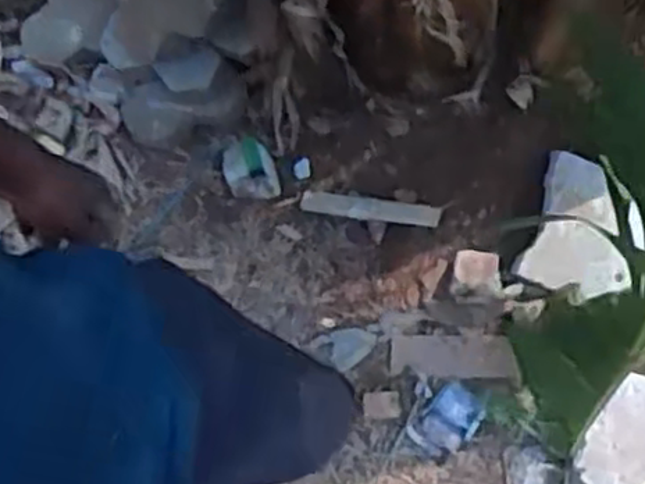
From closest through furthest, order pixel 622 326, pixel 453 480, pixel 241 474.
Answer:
pixel 241 474 → pixel 622 326 → pixel 453 480

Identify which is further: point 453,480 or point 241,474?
point 453,480

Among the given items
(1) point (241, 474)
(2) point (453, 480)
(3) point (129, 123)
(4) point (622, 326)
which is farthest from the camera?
(3) point (129, 123)

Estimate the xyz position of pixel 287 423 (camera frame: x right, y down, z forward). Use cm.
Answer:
(-2.8, 14.2, 73.9)

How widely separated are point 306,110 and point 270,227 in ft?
0.662

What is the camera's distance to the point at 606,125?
1.311m

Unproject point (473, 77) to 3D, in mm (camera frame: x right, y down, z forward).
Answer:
(215, -236, 1314)

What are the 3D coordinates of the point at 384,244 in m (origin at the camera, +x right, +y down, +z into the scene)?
(0.094, 0.003, 1.417)

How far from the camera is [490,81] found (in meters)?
1.378

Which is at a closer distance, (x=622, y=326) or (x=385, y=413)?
(x=622, y=326)

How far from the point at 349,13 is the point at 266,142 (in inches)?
13.27

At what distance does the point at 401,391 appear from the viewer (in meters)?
1.376

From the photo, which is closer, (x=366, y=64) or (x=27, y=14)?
(x=366, y=64)

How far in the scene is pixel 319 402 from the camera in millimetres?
782

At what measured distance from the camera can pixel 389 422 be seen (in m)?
1.368

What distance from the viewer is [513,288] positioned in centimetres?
136.0

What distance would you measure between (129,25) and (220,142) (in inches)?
9.82

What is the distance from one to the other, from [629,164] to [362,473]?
585 mm

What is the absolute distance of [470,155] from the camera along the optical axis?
1.400 metres

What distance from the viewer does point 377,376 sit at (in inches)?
54.60

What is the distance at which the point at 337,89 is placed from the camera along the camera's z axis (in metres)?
1.371

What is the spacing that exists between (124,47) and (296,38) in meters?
0.303

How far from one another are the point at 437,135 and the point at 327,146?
0.175 meters
